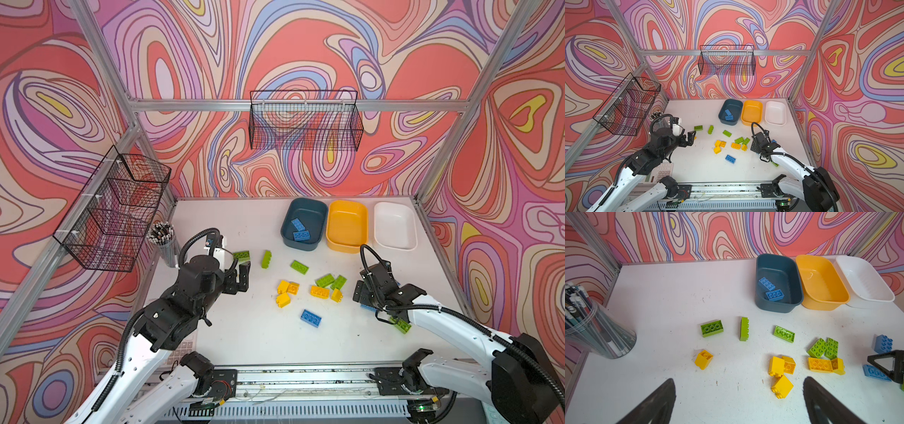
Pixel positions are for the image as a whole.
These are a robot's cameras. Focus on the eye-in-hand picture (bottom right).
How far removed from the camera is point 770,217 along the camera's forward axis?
51.5 cm

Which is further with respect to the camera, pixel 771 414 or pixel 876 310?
pixel 876 310

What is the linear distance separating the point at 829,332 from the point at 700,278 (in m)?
0.52

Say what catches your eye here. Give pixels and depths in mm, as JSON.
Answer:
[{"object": "table", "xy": [671, 300], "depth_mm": 457}, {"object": "yellow tub", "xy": [820, 284], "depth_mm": 550}, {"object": "lone yellow brick", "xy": [704, 358], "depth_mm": 339}]

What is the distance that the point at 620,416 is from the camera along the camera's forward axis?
0.30 m

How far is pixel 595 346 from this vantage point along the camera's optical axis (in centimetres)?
29.5

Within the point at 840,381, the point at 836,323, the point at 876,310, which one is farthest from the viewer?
the point at 876,310

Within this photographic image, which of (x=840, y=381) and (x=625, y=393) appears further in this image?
(x=840, y=381)

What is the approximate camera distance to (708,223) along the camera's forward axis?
496 millimetres

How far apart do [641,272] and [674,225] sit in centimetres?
21.5

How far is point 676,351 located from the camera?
0.37 meters

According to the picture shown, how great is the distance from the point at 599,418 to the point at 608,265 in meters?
0.51

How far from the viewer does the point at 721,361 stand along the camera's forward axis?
1.208ft

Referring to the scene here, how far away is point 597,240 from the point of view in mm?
461

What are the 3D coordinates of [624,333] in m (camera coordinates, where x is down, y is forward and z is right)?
(0.035, 0.341, -0.286)

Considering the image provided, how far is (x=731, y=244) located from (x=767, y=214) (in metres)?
0.18

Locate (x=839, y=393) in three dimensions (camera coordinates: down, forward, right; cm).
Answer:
(19.2, 34.8, 28.7)

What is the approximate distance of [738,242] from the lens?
0.57m
